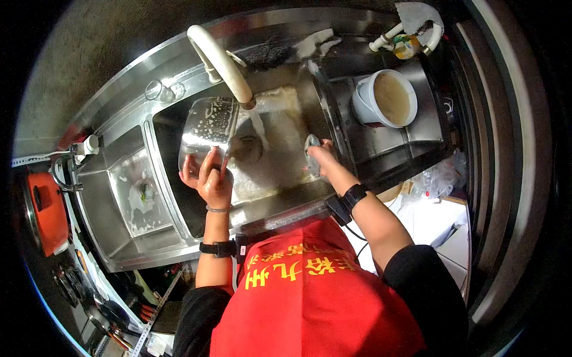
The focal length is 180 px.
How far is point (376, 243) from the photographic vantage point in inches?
12.73

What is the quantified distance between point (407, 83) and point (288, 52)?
56.6 centimetres

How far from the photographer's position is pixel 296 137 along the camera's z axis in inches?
29.67

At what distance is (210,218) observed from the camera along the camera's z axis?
0.360m

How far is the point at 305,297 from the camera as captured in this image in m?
0.200

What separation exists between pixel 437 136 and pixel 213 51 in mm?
1244

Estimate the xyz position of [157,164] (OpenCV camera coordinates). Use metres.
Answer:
(-0.405, -0.026, 0.445)

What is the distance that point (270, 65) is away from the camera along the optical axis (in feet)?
1.469

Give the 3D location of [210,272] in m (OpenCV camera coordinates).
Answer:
(-0.166, 0.207, 0.311)

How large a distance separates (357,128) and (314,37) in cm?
48.8

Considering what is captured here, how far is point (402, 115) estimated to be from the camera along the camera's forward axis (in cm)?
65.6

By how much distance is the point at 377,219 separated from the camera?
339 mm

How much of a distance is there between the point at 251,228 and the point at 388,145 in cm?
75.5

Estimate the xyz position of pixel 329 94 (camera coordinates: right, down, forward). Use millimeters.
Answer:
(116, -238, 507)

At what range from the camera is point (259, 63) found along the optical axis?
0.438 metres

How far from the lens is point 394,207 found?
1563mm
